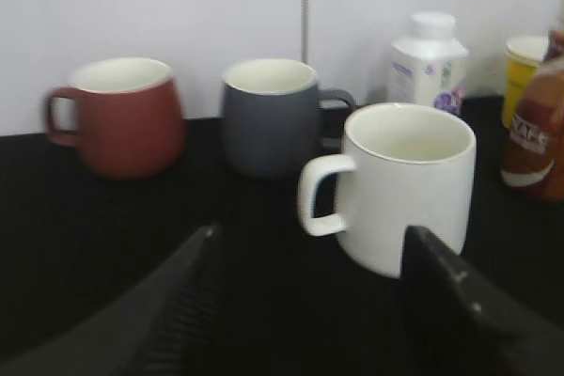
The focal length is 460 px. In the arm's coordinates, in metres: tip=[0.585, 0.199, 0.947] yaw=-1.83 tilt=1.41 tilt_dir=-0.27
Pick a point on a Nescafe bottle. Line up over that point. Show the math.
Nescafe bottle: at (555, 117)
Where the gripper would land: below the image
Gap right in the image ≈ 0.185 m
Gap up in the image ≈ 0.218 m
Image right, in the arm's axes = (cos(yaw), sin(yaw)) = (cos(-1.83), sin(-1.83)) = (-0.256, -0.967)
Image up, in the arm's axes = (-sin(yaw), cos(yaw)) = (0.967, -0.256)
Move = gap right · image right + gap up · image up = 0.185 · (-0.256, -0.967) + 0.218 · (0.967, -0.256) = (0.163, -0.235) m
New position = tip + move = (0.585, 0.199) + (0.163, -0.235) = (0.748, -0.036) m
Length of the move = √(0.163² + (-0.235)²) = 0.286 m
Lined up already (within 0.02 m)? 0.286 ≥ 0.02, so no
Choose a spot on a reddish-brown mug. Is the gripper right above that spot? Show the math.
Reddish-brown mug: at (123, 116)
Where the gripper would land: below the image
Gap right in the image ≈ -0.141 m
Gap up in the image ≈ 0.238 m
Image right, in the arm's axes = (cos(yaw), sin(yaw)) = (cos(-1.83), sin(-1.83)) = (-0.256, -0.967)
Image up, in the arm's axes = (-sin(yaw), cos(yaw)) = (0.967, -0.256)
Move = gap right · image right + gap up · image up = -0.141 · (-0.256, -0.967) + 0.238 · (0.967, -0.256) = (0.266, 0.075) m
New position = tip + move = (0.585, 0.199) + (0.266, 0.075) = (0.851, 0.274) m
Length of the move = √(0.266² + 0.075²) = 0.276 m
Lined up (within 0.02 m)? 0.276 ≥ 0.02, so no
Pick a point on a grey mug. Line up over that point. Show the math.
Grey mug: at (274, 116)
Where the gripper would land: below the image
Gap right in the image ≈ -0.022 m
Gap up in the image ≈ 0.235 m
Image right, in the arm's axes = (cos(yaw), sin(yaw)) = (cos(-1.83), sin(-1.83)) = (-0.256, -0.967)
Image up, in the arm's axes = (-sin(yaw), cos(yaw)) = (0.967, -0.256)
Move = gap right · image right + gap up · image up = -0.022 · (-0.256, -0.967) + 0.235 · (0.967, -0.256) = (0.233, -0.039) m
New position = tip + move = (0.585, 0.199) + (0.233, -0.039) = (0.818, 0.160) m
Length of the move = √(0.233² + (-0.039)²) = 0.236 m
Lined up already (within 0.02 m)? 0.236 ≥ 0.02, so no
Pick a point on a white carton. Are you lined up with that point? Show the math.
White carton: at (428, 61)
Where the gripper would land: below the image
Gap right in the image ≈ 0.110 m
Gap up in the image ≈ 0.302 m
Image right, in the arm's axes = (cos(yaw), sin(yaw)) = (cos(-1.83), sin(-1.83)) = (-0.256, -0.967)
Image up, in the arm's axes = (-sin(yaw), cos(yaw)) = (0.967, -0.256)
Move = gap right · image right + gap up · image up = 0.110 · (-0.256, -0.967) + 0.302 · (0.967, -0.256) = (0.264, -0.184) m
New position = tip + move = (0.585, 0.199) + (0.264, -0.184) = (0.849, 0.015) m
Length of the move = √(0.264² + (-0.184)²) = 0.322 m
Lined up (within 0.02 m)? 0.322 ≥ 0.02, so no
